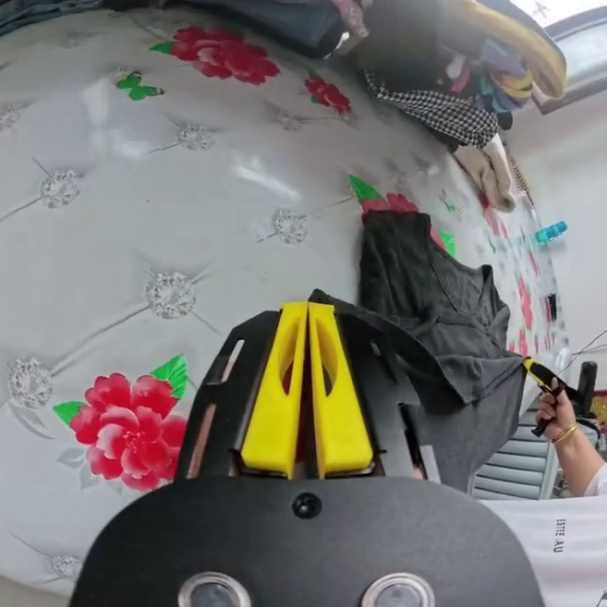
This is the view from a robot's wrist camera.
camera range to point (305, 247) (inches) ... 9.8
point (383, 79) depth estimate (inches) ... 13.4
point (307, 132) camera distance (inches) ... 11.2
point (121, 234) observed depth (inches) ... 6.4
